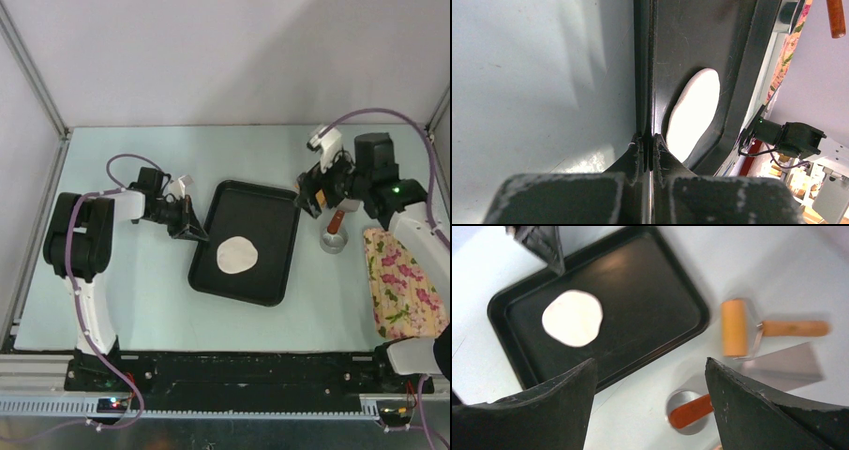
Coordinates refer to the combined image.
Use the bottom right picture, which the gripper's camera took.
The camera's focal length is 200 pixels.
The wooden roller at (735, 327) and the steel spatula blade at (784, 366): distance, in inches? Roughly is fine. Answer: They're about 5in apart.
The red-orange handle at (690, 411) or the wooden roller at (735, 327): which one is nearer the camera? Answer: It looks like the red-orange handle is nearer.
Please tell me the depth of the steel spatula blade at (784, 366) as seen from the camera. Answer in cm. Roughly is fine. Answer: I'd say 36cm.
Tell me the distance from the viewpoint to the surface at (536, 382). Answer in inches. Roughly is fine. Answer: 14in, roughly.
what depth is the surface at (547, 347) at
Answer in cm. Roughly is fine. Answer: 36cm, roughly.
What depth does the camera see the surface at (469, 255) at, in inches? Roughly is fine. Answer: Its depth is about 15in.
